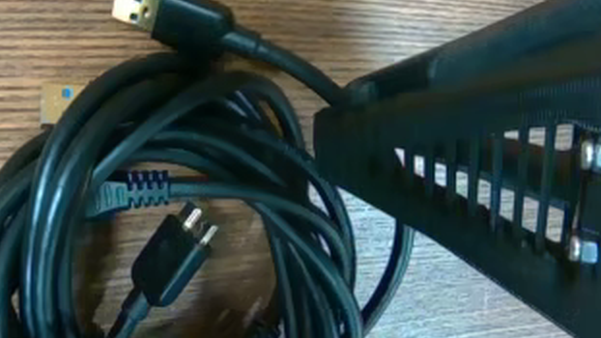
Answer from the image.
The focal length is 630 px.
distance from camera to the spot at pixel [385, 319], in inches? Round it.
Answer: 9 inches
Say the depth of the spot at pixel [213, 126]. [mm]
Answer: 164 millimetres
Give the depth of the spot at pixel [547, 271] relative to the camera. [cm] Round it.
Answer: 14 centimetres
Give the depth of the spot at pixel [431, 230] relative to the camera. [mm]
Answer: 150 millimetres
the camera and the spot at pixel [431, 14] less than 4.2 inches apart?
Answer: no
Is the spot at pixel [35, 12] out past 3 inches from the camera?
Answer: yes
